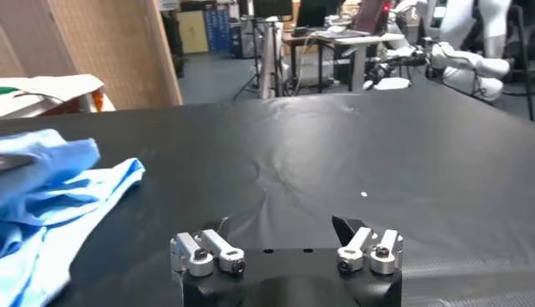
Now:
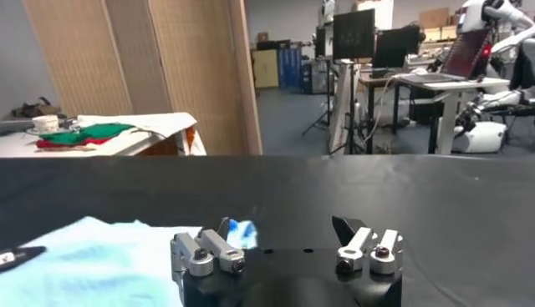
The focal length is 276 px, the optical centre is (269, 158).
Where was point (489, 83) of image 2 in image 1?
[388, 37]
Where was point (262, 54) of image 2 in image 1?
[188, 16]
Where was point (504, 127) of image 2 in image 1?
[408, 82]
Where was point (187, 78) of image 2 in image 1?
[91, 37]
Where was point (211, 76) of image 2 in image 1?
[120, 35]
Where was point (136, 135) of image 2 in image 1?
[23, 99]
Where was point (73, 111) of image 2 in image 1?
out of view
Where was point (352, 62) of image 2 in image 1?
[273, 21]
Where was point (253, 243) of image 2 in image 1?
[133, 179]
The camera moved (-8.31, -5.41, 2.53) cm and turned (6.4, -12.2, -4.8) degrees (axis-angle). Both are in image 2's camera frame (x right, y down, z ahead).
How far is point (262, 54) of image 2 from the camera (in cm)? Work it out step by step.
In image 1: (188, 16)
Lens distortion: small
Without the rotation = (188, 16) rotated by (-6.4, 12.2, 4.8) degrees = (261, 54)
Disparity in x = 261 - 262 = -1 px, too small to triangulate
Estimated depth ≈ 653.2 cm
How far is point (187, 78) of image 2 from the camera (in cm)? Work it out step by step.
In image 1: (91, 37)
Lens distortion: small
Without the rotation = (91, 37) rotated by (-6.4, 12.2, 4.8) degrees = (178, 72)
Disparity in x = 178 - 187 = -9 px, too small to triangulate
Estimated depth ≈ 189.5 cm
